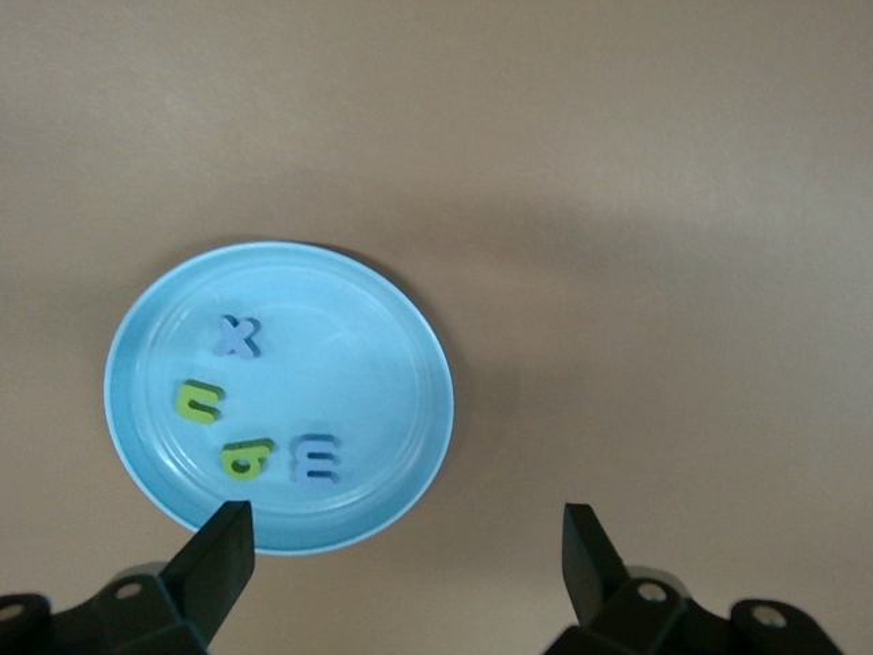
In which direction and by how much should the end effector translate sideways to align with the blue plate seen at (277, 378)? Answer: left: 91 millimeters
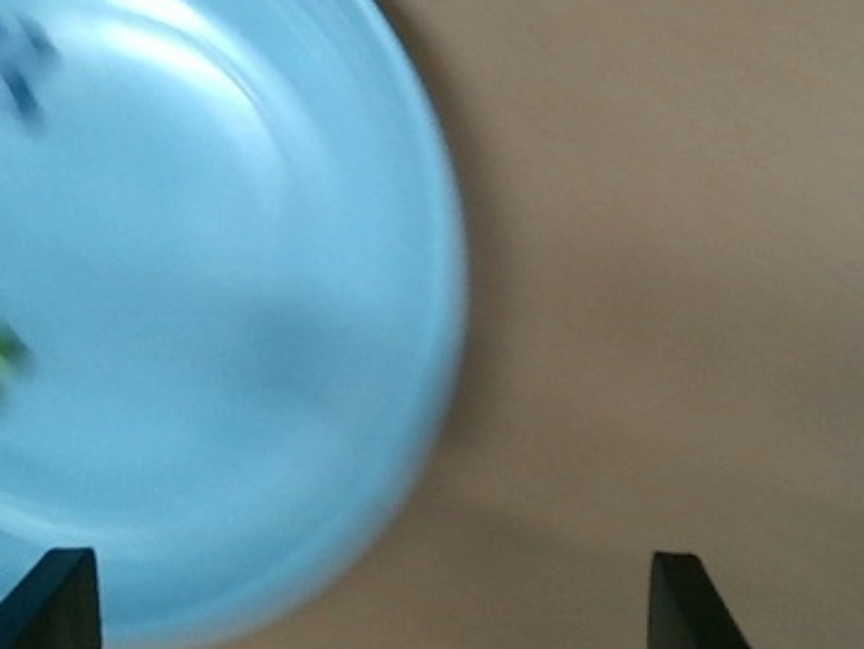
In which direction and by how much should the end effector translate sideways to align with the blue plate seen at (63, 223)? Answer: left: 85 millimeters
